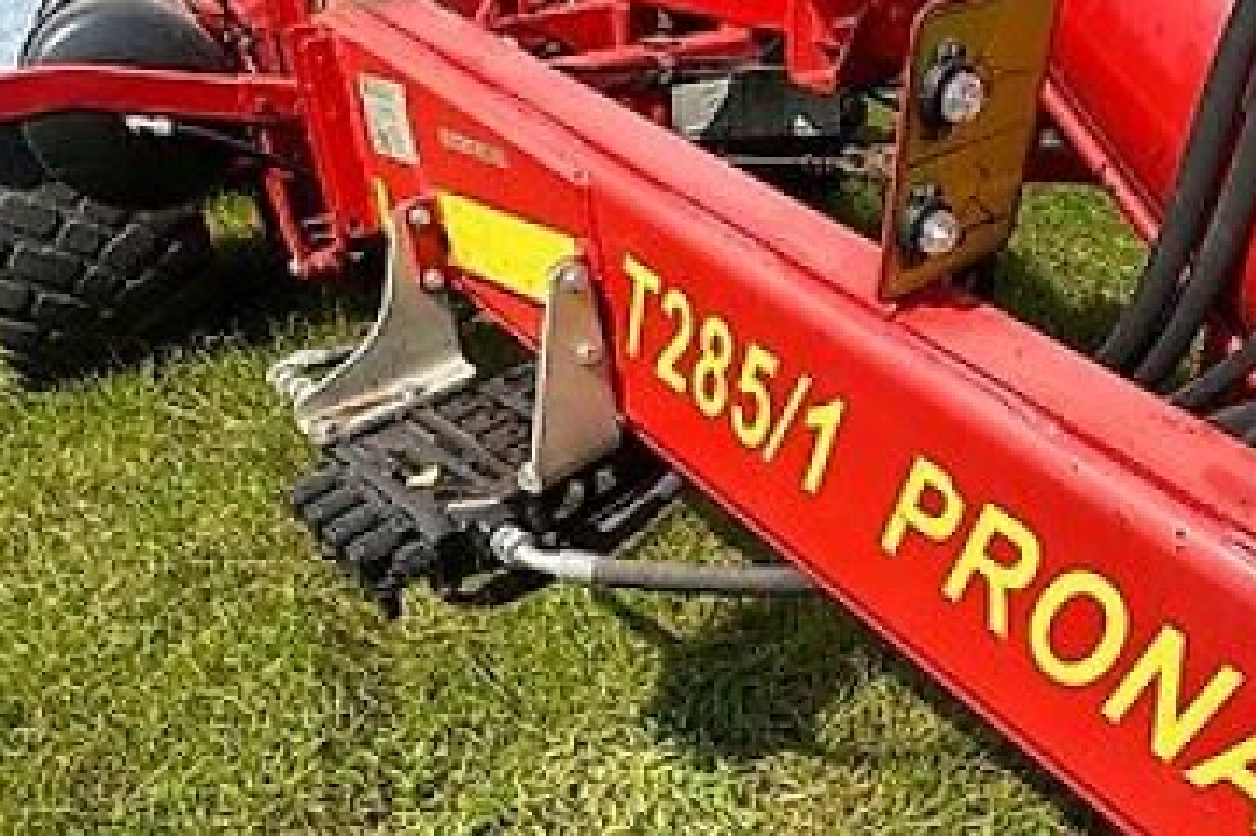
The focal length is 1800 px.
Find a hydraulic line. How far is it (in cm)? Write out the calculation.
Position in the image: (638, 571)
Edges: (491, 554), (816, 589)
Apparent size = sqrt((816 - 491)**2 + (589 - 554)**2) = 327 px
Real size ~ 33.6 cm
Depth = focal length * real size / apparent size = 1800 * 33.6 / 327 = 185.0 cm
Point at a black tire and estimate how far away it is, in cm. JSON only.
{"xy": [61, 260], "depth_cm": 354.8}
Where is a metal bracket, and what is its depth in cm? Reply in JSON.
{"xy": [963, 131], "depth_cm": 144.9}
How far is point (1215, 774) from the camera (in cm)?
130.9
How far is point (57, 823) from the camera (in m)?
2.544
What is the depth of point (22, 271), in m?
3.536
